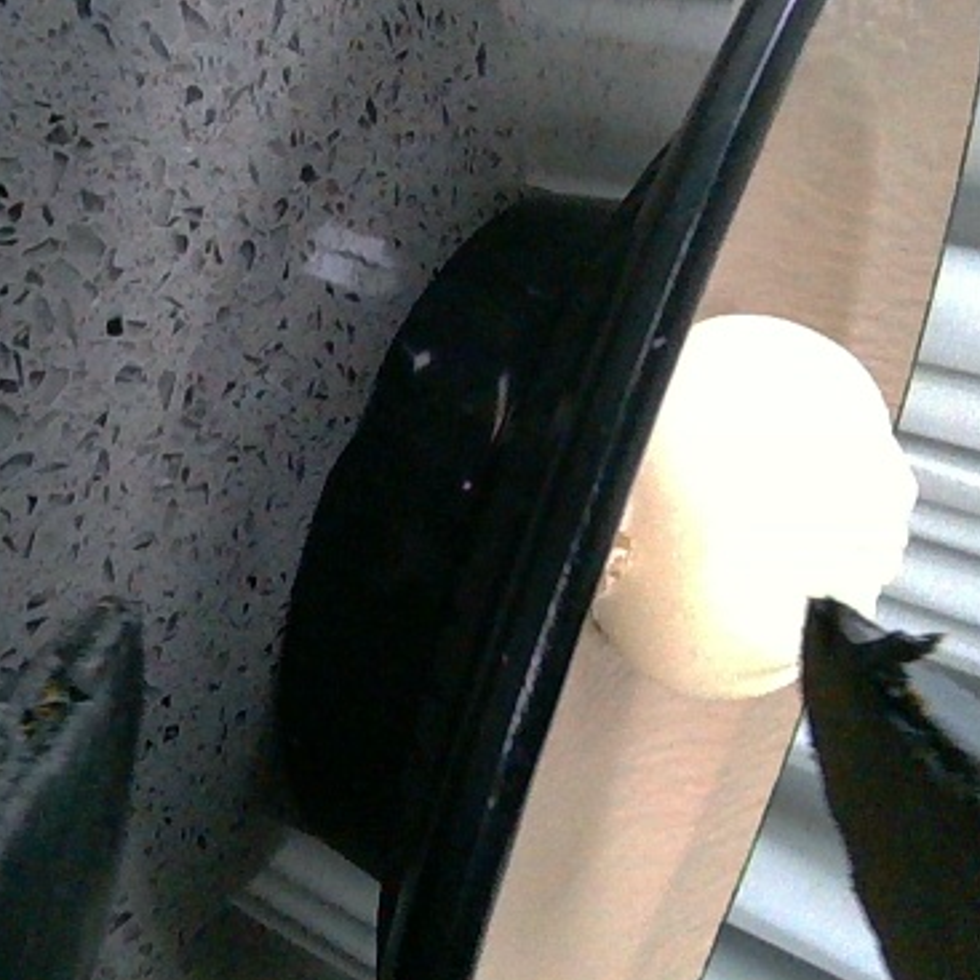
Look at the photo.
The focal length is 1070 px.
(1) In which lateral direction, left or right, does the bun sit relative to the gripper? Answer in a sentence.
Solution: The bun lies to the gripper's right.
(2) Given the gripper's current pointing direction, how far ahead of the fingertips is the bun? Answer in a sentence.
Solution: Depth-wise, along the approach, the bun lies in front of the fingers by 0.037 m.
